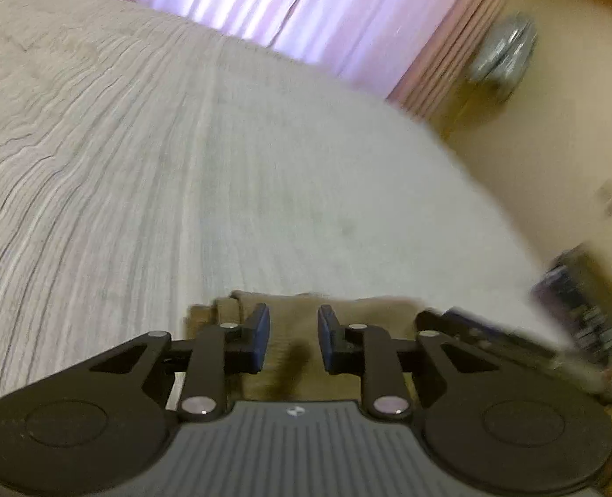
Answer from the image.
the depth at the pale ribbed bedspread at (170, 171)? 344mm
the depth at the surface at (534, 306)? 631mm
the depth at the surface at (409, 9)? 1468mm
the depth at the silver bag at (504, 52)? 1508mm
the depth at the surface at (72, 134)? 288mm
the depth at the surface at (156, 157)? 345mm
